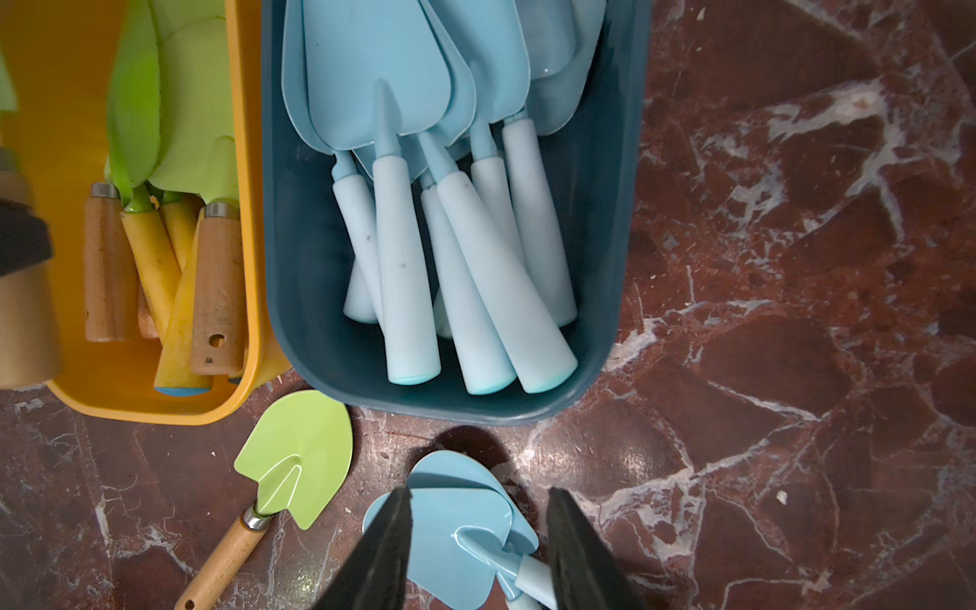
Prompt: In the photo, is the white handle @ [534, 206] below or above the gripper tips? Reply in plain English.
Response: In the photo, the white handle @ [534, 206] is above the gripper tips.

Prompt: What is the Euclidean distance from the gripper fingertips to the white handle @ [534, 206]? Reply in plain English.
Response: The white handle @ [534, 206] is 13.0 cm away.

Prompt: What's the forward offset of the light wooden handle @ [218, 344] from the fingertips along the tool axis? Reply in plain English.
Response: About 9.1 cm along the axis.

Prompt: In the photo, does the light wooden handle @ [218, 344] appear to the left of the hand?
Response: yes

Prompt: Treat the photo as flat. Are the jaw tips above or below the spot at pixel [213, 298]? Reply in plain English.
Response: In the photo, the jaw tips are below the spot at pixel [213, 298].

